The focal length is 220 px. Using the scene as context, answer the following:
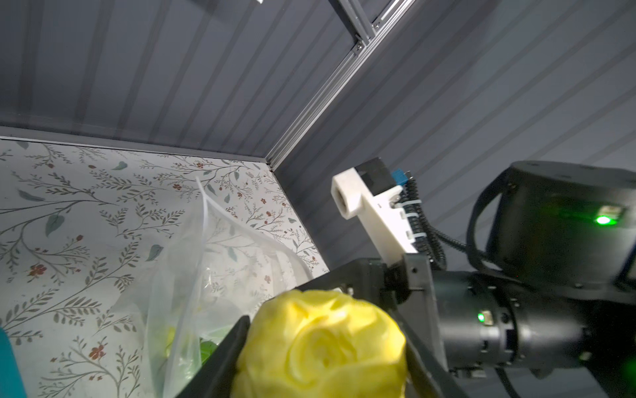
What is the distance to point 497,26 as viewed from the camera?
1.553 ft

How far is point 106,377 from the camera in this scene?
248mm

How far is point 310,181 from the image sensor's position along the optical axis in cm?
73.9

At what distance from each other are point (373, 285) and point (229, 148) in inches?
24.30

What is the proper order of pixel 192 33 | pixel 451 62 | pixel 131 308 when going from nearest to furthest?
pixel 131 308 → pixel 192 33 → pixel 451 62

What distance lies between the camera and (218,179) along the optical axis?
54.6 cm

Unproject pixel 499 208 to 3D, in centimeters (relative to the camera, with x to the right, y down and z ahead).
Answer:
(11.6, 0.5, 14.3)

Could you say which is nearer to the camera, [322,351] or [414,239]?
[322,351]

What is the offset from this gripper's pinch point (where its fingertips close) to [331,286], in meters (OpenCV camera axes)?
(0.010, 0.004, 0.057)

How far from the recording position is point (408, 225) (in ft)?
0.592

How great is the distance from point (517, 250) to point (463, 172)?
1.486 feet

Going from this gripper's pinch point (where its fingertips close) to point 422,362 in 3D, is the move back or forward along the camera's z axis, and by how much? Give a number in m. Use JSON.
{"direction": "back", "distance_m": 0.029}

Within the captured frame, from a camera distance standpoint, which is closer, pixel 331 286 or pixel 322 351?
pixel 322 351

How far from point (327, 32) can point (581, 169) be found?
1.775ft

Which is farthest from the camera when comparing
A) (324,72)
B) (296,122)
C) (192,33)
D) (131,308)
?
(296,122)

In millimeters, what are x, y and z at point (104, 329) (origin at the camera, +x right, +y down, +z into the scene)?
(-258, 147, 268)

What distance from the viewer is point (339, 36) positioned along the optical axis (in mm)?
553

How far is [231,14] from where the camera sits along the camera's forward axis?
0.385 m

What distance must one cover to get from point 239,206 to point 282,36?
1.188ft

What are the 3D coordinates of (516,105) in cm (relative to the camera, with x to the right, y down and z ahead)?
(41.4, -18.2, 46.4)

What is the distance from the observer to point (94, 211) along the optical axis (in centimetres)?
33.1

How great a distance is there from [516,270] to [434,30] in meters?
0.600

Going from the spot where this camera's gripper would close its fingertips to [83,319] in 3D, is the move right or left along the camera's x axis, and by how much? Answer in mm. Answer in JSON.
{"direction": "left", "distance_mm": 276}

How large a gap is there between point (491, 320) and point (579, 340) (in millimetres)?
52

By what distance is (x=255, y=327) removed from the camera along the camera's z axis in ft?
0.237

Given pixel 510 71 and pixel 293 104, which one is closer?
pixel 510 71

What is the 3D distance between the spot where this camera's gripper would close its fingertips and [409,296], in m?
0.057
